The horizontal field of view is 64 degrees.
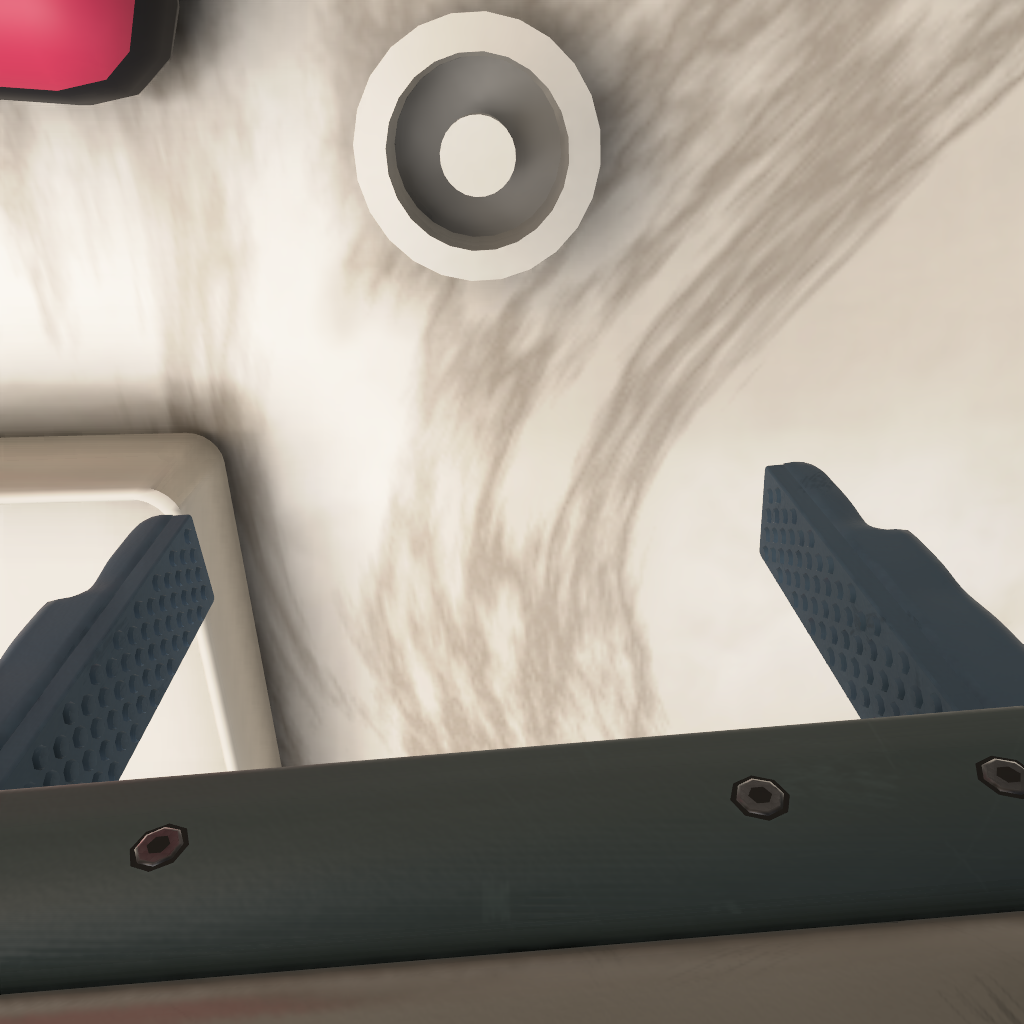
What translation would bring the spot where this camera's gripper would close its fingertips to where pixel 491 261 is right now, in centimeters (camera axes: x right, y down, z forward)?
(0.1, -6.8, 4.6)

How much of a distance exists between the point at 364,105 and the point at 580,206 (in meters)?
0.056

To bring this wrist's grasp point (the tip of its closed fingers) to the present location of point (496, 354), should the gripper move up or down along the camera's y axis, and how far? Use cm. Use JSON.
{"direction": "up", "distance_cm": 5.2}

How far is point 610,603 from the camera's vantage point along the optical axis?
0.950 feet

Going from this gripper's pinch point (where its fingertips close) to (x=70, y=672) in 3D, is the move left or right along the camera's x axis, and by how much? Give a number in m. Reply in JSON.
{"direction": "left", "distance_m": 0.056}

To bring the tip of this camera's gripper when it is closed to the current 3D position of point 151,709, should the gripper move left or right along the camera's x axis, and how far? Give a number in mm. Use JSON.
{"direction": "left", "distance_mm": 53}

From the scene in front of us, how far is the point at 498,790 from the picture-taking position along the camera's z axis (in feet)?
0.235

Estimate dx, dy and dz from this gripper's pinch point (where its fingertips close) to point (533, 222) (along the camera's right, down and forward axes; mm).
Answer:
(12, -80, 52)

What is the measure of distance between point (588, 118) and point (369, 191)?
0.182 ft

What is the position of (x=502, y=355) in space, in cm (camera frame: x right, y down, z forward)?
(-0.3, -4.7, 24.8)

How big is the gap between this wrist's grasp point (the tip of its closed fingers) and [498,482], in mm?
104

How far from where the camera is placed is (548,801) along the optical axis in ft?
0.230

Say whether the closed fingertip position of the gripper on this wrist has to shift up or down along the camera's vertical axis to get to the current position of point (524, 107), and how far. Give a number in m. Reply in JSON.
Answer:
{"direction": "up", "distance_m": 0.109}

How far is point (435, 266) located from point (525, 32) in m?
0.057

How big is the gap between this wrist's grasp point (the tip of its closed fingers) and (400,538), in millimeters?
116

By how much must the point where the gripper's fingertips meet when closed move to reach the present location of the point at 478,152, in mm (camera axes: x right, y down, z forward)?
(-2, -89, 31)

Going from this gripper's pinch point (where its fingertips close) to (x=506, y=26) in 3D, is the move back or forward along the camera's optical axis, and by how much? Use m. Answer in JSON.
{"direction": "forward", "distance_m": 0.023}

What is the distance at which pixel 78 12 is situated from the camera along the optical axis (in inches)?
6.53

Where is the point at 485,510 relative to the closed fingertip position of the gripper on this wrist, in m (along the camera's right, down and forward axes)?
(-0.003, -0.005, 0.108)

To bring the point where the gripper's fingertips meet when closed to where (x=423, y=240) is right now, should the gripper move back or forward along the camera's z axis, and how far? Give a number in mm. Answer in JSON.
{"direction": "forward", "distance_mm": 42}
